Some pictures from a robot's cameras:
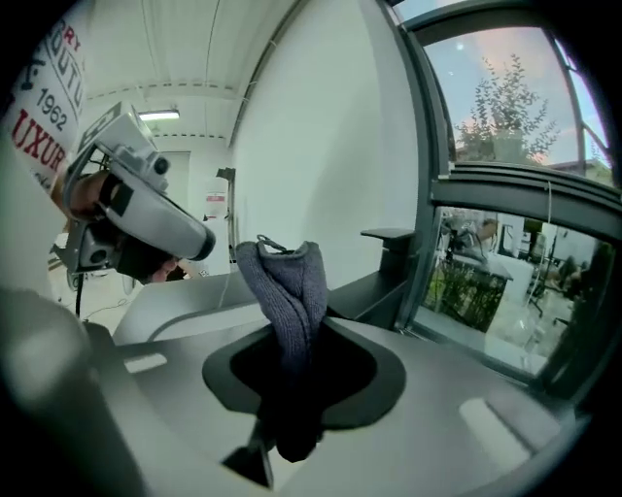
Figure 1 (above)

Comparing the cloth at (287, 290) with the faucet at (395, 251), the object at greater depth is the faucet.
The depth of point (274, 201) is 75.9 centimetres.
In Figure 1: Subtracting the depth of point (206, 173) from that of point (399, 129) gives -279.5 centimetres.
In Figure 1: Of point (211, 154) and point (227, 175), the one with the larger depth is point (211, 154).
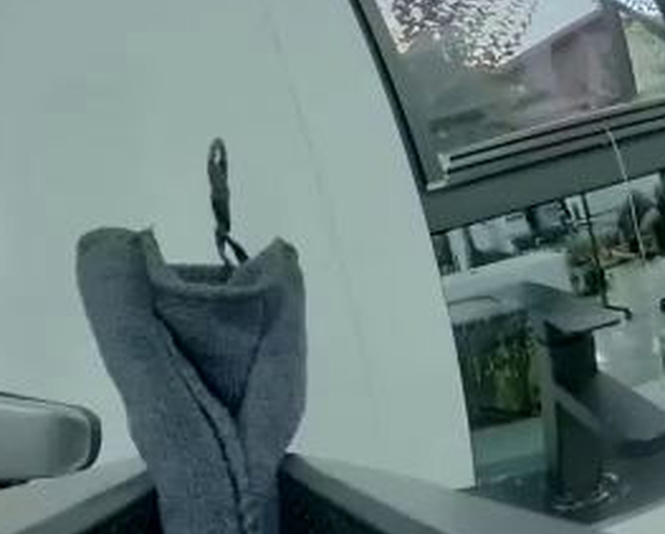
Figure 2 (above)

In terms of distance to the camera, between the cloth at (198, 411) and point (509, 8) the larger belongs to point (509, 8).
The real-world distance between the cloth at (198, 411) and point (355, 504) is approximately 3.9 centimetres.
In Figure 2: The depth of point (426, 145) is 66.8 centimetres.
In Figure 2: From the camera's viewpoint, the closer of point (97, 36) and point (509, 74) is point (97, 36).
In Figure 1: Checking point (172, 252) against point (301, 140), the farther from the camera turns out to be point (301, 140).
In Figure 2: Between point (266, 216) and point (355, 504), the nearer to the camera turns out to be point (355, 504).
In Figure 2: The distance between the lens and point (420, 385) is 40.5 centimetres.
